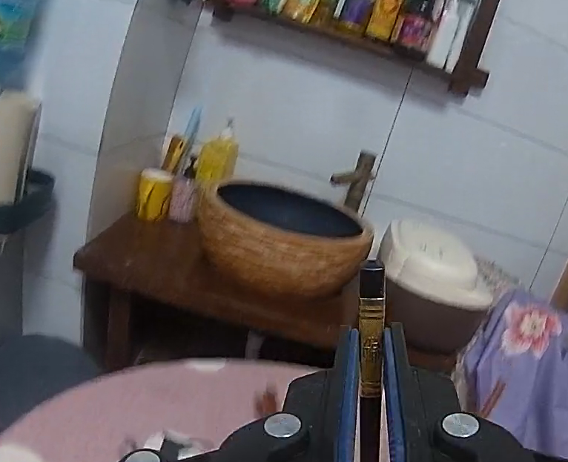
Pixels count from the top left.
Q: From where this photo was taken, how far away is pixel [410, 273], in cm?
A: 78.7 cm
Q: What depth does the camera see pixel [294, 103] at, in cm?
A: 116.9 cm
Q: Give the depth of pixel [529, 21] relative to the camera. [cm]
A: 103.4 cm
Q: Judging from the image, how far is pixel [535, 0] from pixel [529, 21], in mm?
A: 70 mm
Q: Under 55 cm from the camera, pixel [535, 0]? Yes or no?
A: No
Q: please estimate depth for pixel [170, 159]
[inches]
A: 46.0 in
